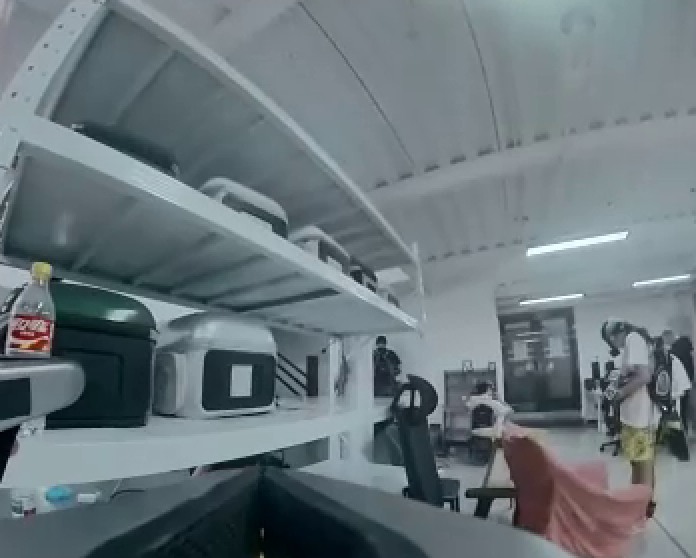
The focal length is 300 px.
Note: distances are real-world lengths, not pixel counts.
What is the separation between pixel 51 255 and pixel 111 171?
52.4 cm

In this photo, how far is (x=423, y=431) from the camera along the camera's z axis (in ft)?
3.61

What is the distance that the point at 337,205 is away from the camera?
1.26m

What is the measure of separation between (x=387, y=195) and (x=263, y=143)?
6.694 feet

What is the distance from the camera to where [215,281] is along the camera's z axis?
2.992 feet

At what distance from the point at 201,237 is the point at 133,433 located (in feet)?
1.42

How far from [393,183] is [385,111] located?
829 mm

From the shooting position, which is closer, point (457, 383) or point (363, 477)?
point (363, 477)

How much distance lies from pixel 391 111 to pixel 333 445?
231.0cm

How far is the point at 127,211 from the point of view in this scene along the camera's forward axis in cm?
46.8

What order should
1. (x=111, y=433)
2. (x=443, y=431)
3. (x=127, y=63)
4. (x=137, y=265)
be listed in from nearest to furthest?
(x=111, y=433) → (x=127, y=63) → (x=137, y=265) → (x=443, y=431)

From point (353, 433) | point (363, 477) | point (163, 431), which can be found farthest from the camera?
point (353, 433)

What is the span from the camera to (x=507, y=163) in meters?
2.38

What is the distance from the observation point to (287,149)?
93.1cm

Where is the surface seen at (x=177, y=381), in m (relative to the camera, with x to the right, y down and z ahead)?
(-0.356, 0.214, 0.544)

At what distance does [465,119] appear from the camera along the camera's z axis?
2.12 metres

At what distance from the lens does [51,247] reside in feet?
1.78

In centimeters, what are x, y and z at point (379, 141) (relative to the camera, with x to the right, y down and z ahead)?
(26.3, -105.7, 231.4)

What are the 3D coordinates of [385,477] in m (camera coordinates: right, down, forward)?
(0.236, 1.010, 1.399)

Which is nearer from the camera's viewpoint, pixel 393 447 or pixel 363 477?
pixel 363 477

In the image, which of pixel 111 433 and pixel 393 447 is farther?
pixel 393 447

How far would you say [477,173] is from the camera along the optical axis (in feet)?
8.13

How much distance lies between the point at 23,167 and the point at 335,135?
7.092 feet
